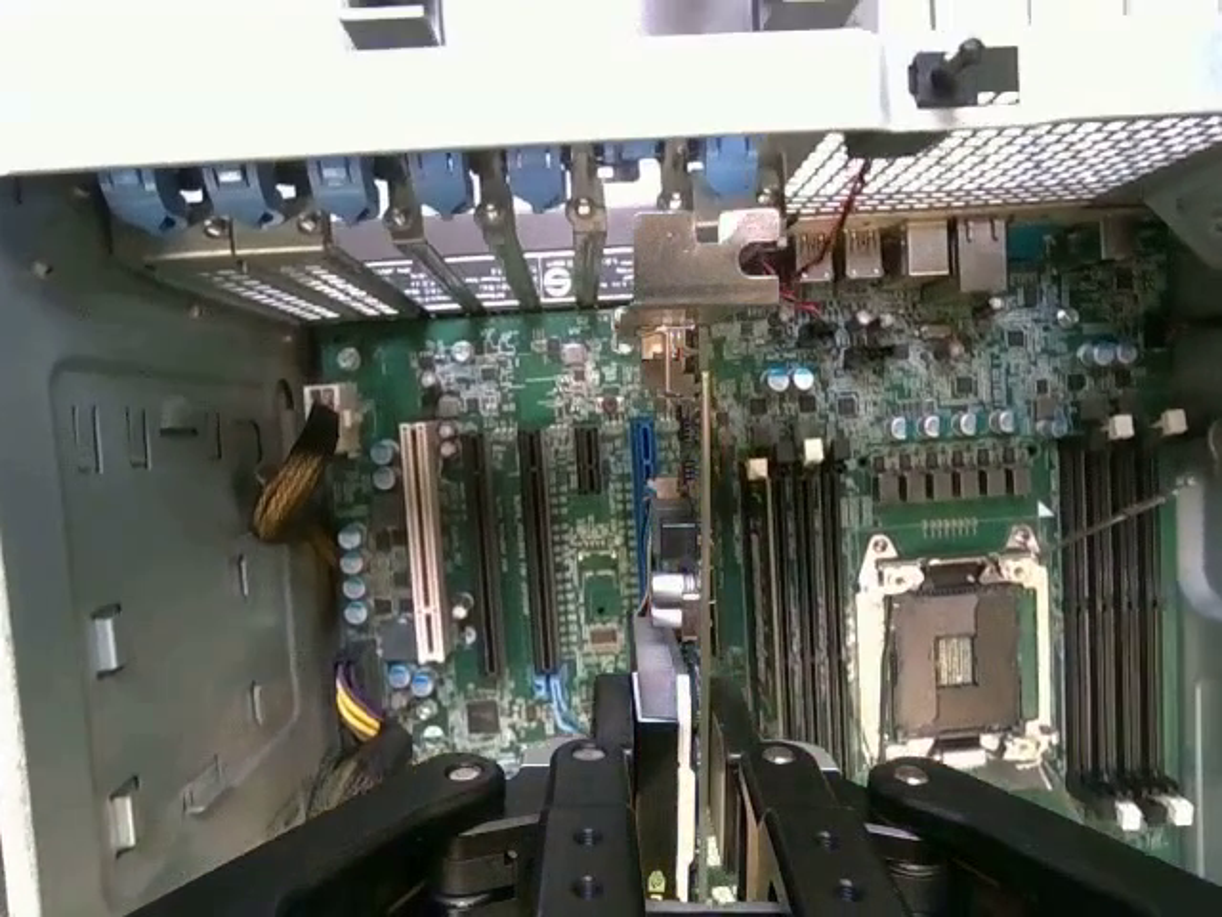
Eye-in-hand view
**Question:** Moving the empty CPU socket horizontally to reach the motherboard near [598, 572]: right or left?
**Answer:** left

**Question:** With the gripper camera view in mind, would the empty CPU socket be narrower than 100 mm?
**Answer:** Yes.

